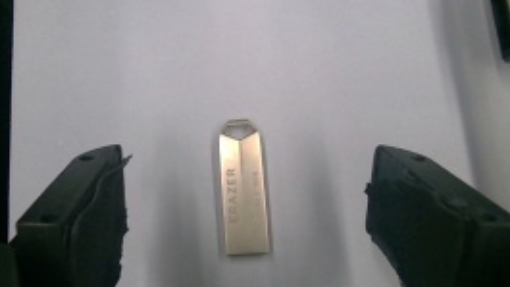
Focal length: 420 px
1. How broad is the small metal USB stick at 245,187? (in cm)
Roughly 1.3cm.
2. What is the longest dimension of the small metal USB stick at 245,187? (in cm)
Roughly 3.8cm.
